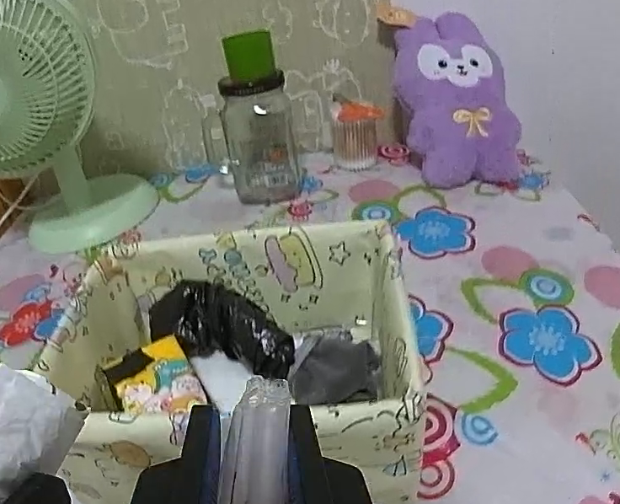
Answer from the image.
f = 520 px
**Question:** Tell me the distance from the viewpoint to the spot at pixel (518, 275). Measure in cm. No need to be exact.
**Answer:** 43

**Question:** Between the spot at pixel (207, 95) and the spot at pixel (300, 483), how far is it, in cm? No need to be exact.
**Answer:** 63

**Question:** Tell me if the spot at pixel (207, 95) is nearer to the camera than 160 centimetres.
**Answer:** Yep

